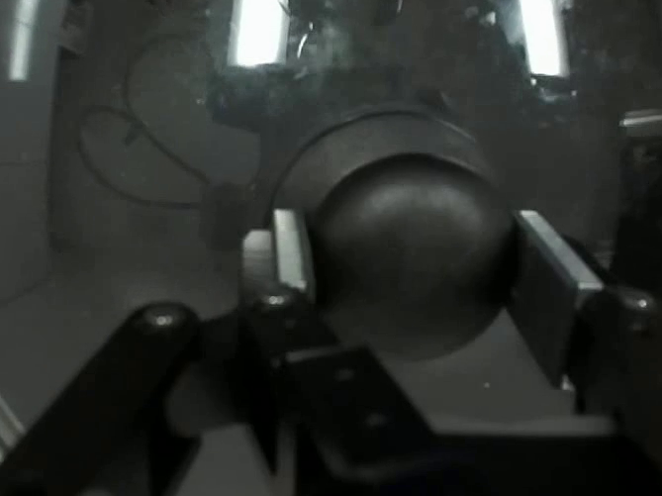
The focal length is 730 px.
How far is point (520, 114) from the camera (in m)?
0.194
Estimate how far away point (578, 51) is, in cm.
19.3
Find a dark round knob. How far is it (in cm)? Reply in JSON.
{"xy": [413, 236], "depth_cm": 14.8}
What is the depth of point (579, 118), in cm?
19.5
